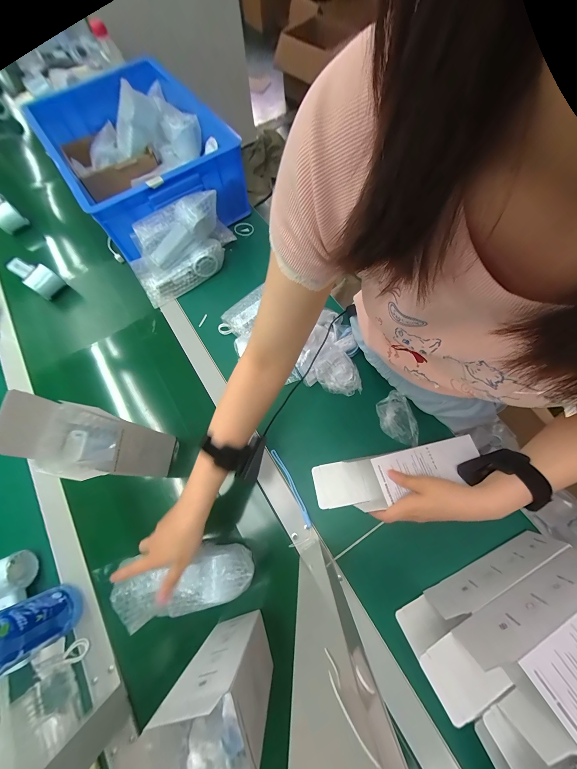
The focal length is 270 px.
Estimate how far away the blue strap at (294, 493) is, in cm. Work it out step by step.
Edges: (272, 449), (311, 527)
Physical size ~ 15.1 cm
Size in the image = sqrt((311 - 272)**2 + (527 - 449)**2) = 87 px
Depth = focal length * physical size / size in the image = 270 * 15.1 / 87 = 46.9 cm
